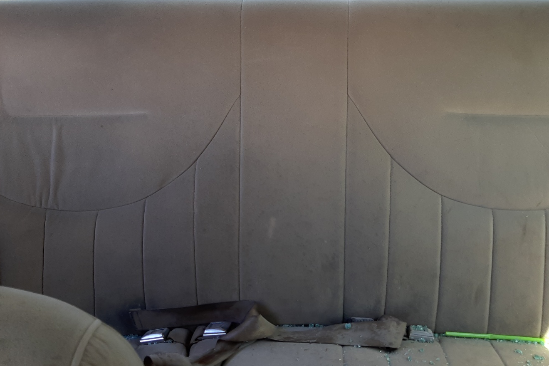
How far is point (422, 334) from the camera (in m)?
0.941
